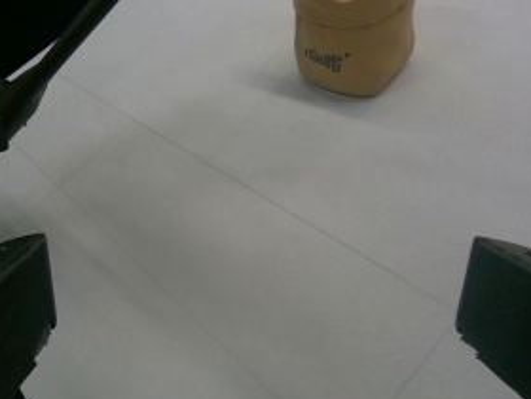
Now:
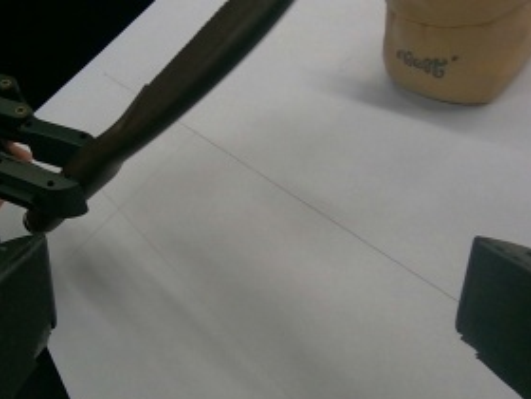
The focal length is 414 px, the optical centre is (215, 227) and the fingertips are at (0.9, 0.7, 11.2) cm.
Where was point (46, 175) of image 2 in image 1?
out of view
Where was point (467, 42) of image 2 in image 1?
[355, 42]
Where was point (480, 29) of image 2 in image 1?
[364, 31]
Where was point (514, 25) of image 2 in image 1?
[389, 29]
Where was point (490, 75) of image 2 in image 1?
[374, 70]
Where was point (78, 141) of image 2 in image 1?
[1, 86]
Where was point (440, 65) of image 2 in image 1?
[337, 61]
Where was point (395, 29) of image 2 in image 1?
[302, 31]
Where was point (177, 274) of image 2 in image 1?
[109, 237]
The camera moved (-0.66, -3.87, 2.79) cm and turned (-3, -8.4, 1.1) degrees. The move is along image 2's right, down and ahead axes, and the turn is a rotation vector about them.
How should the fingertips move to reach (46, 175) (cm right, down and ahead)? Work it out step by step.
Match in image 1: out of view, so can't triangulate
Estimated depth ~ 17.5 cm
Right of the camera = (x - centre x) * depth / focal length = (46 - 215) * 17.5 / 414 = -7.1 cm
Down from the camera = (y - centre y) * depth / focal length = (175 - 227) * 17.5 / 414 = -2.2 cm
Offset = (right, down, depth) - fingertips = (-7.1, -2.2, 17.5) - (0.9, 0.7, 11.2) = (-8.0, -2.9, 6.3) cm
Between the fingers? no
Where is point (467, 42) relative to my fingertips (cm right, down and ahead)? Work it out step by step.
Match in image 1: (355, 42)
Lens distortion: small
With the camera's turn undone = (355, 42) rotated by (3, 8.4, -1.1) degrees = (427, -1)
Shift in y = -1 - 42 = -43 px
Pixels from centre = -1 - 227 = -228 px
Depth = (focal length * move down - pixels from centre * move ahead) / shift = (414 * (-3.87) - (-228) * 2.79) / (-43) = (-1602.18 - (-636.12)) / (-43) = -966.06 / (-43) = 22.5 cm
Right of the camera ~ 13.9 cm
Down from the camera ~ -10.1 cm
Offset = (right, down, depth) - fingertips = (13.9, -10.1, 22.5) - (0.9, 0.7, 11.2) = (13.0, -10.8, 11.3) cm
Between the fingers? no
